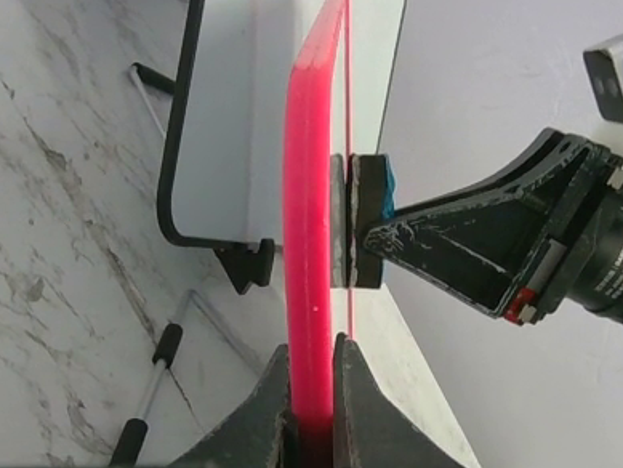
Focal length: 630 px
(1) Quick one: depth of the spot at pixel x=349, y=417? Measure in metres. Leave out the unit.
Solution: 0.094
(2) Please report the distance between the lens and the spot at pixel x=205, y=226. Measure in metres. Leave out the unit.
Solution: 0.340
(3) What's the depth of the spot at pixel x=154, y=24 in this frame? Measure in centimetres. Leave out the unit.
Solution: 52.8
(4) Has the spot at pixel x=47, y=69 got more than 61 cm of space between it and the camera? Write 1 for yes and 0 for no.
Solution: 0
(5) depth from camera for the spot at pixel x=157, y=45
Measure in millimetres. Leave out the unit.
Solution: 514
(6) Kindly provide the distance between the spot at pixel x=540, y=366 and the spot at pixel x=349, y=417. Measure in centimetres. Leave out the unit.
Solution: 81.5
